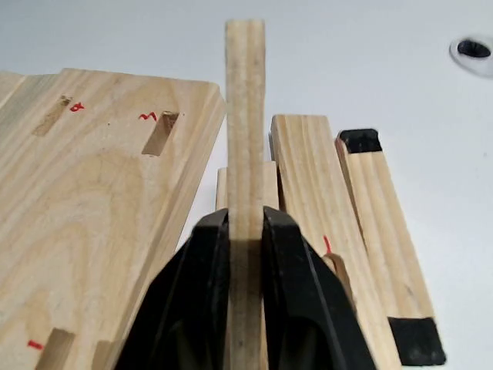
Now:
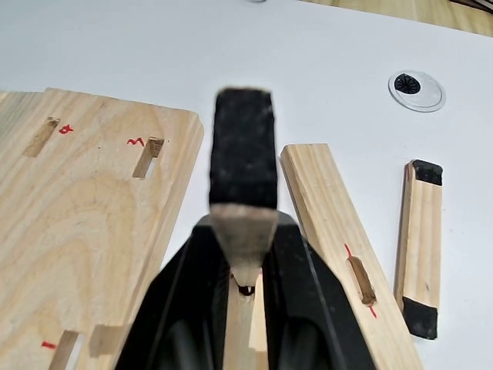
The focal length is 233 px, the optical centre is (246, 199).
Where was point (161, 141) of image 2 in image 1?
[176, 115]
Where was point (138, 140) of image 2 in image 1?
[150, 115]
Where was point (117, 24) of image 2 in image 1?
[139, 10]
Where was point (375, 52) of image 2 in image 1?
[427, 15]
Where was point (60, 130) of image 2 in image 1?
[71, 108]
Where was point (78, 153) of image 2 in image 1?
[87, 131]
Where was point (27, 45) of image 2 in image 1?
[52, 36]
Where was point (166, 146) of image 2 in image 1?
[180, 120]
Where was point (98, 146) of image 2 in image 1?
[108, 122]
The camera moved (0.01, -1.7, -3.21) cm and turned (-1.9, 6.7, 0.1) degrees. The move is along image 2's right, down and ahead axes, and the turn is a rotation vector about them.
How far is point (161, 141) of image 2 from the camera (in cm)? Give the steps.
Same point in image 1: (176, 115)
Lens distortion: small
With the camera's turn undone = (176, 115) rotated by (1.9, -6.7, -0.1) degrees = (144, 102)
Parallax in y = 102 − 141 = -39 px
Pixels from centre = 102 − 199 = -97 px
Depth = (focal length × move down − pixels from centre × move ahead) / parallax = (233 × (-1.7) − (-97) × (-3.21)) / (-39) = (-396.1 − 311.37) / (-39) = -707.47 / (-39) = 18.1 cm
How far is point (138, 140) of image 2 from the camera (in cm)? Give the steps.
Same point in image 1: (150, 115)
Lens distortion: small
With the camera's turn undone = (150, 115) rotated by (1.9, -6.7, -0.1) degrees = (115, 101)
Parallax in y = 101 − 140 = -39 px
Pixels from centre = 101 − 199 = -98 px
Depth = (focal length × move down − pixels from centre × move ahead) / parallax = (233 × (-1.7) − (-98) × (-3.21)) / (-39) = (-396.1 − 314.58) / (-39) = -710.68 / (-39) = 18.2 cm
